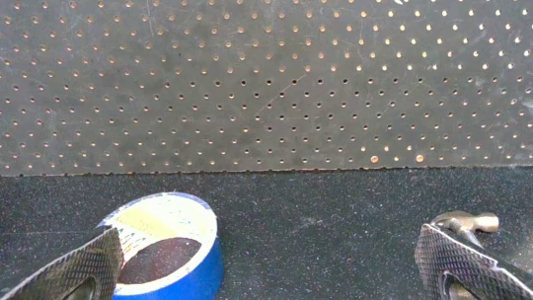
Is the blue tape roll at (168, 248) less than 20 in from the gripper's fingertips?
Yes

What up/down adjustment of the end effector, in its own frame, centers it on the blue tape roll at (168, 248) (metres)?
0.146 m down

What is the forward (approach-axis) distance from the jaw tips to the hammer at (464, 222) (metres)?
Approx. 0.134 m

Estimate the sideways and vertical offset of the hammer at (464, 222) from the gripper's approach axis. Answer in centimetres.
16.4 cm right / 12.5 cm down

